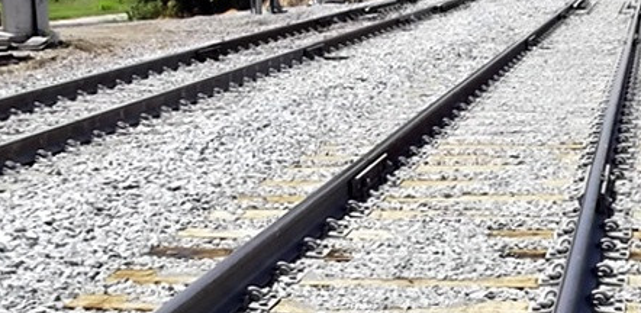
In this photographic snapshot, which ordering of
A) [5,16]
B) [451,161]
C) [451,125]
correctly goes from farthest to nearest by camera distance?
[5,16] → [451,125] → [451,161]

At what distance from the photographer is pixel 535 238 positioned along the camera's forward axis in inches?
242

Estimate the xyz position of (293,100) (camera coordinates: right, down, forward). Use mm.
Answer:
(-235, -500, 11474)

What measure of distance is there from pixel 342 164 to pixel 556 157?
140 centimetres

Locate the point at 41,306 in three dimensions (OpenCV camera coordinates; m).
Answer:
(-1.12, 0.61, 5.34)

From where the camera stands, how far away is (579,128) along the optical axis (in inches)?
371

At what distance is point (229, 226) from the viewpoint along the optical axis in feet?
21.7

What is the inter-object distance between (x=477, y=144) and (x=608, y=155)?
120cm

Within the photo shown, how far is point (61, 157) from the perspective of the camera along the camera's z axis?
28.8ft

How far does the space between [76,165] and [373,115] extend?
9.39 feet

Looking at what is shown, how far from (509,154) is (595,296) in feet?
11.2

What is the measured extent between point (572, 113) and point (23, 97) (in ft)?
15.1

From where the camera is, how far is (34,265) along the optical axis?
595 centimetres

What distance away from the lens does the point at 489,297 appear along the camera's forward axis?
17.0 ft

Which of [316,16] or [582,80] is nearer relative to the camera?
[582,80]

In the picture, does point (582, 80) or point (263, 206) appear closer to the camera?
point (263, 206)

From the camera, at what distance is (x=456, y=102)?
35.1 ft

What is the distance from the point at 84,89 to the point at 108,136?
2.76 m

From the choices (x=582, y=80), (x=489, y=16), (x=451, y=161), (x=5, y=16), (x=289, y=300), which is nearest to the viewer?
(x=289, y=300)

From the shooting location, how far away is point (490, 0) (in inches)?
1103

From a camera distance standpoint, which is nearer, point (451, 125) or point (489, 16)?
point (451, 125)

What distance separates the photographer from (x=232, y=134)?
9.58 metres

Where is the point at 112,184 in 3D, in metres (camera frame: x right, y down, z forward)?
(-1.23, 0.17, 7.76)
